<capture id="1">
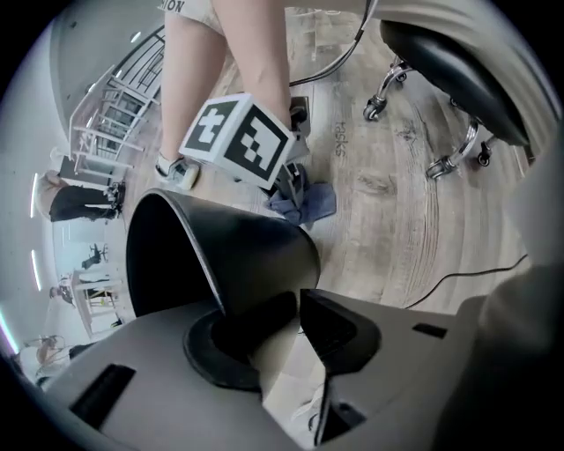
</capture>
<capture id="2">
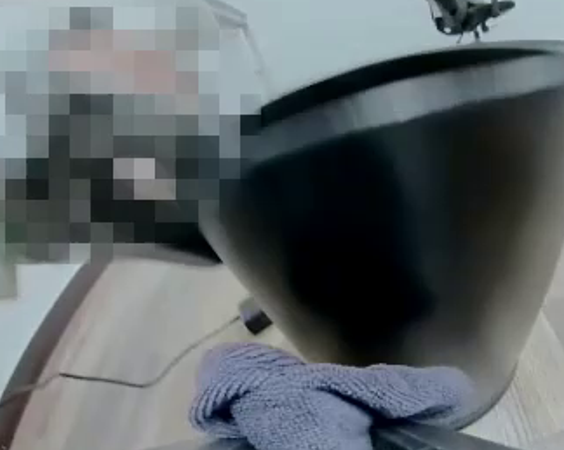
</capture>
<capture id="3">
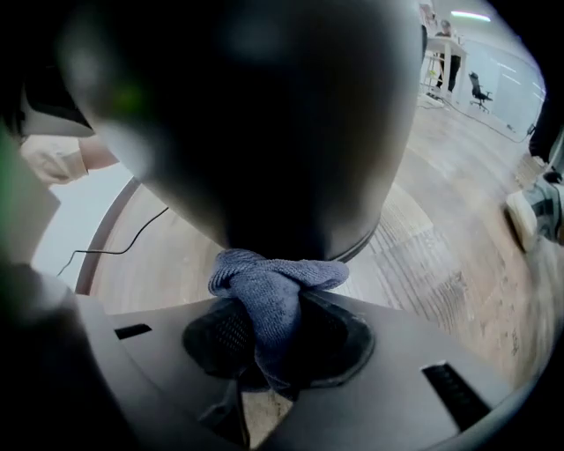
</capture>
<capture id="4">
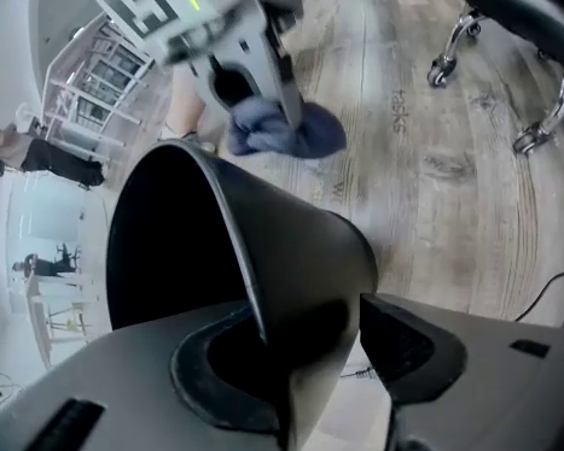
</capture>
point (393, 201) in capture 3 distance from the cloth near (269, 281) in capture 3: 0.168m
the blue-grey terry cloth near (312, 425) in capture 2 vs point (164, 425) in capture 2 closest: the blue-grey terry cloth near (312, 425) in capture 2
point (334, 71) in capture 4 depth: 0.323m
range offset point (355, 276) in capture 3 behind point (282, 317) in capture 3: 0.038m
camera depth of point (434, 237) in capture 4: 0.204m
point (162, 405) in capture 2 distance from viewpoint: 0.328m
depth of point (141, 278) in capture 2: 0.732m
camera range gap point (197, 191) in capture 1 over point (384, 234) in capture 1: 0.193m
